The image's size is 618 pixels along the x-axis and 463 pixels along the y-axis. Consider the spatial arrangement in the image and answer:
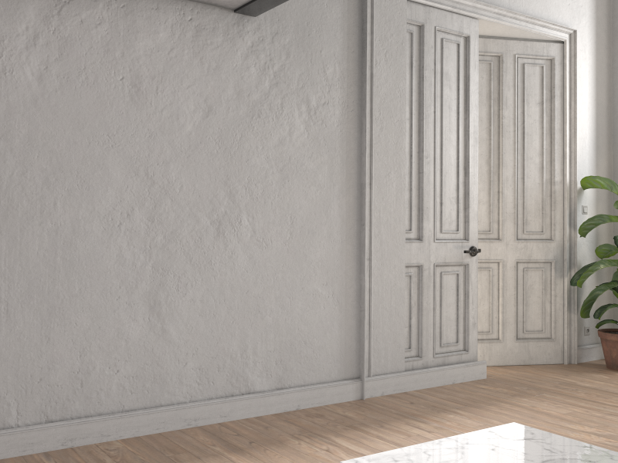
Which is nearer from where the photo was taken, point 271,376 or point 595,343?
point 271,376

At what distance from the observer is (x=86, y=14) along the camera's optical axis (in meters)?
3.61

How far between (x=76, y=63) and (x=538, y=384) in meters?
3.90

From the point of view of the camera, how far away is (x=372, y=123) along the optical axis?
471 centimetres

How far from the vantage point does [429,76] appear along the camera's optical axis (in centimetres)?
506

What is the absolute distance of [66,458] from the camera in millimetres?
3386

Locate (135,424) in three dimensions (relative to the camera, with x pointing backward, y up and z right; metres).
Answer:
(-3.75, -1.05, -0.94)

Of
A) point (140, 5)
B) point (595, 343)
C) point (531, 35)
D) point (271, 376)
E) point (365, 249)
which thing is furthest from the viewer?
point (595, 343)

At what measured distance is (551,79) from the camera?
5971 millimetres

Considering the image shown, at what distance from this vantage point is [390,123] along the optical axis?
4.82m

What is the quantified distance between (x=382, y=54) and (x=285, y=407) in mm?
2485

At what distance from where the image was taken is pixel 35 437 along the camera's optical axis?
3456 millimetres

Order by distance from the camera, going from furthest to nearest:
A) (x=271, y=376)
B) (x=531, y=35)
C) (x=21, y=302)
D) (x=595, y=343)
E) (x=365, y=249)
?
(x=595, y=343), (x=531, y=35), (x=365, y=249), (x=271, y=376), (x=21, y=302)

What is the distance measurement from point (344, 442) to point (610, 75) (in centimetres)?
454

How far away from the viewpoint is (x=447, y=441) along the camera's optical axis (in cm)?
243

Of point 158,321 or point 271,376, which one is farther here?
point 271,376

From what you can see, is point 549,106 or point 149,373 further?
point 549,106

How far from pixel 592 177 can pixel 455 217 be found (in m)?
1.52

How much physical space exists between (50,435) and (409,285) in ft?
8.54

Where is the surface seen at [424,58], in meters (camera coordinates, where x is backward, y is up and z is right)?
(-5.03, 1.28, 0.85)

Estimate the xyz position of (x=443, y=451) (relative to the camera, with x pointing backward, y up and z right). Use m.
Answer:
(-2.32, -0.74, 0.45)

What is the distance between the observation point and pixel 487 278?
585cm

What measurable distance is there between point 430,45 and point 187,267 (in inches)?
99.5
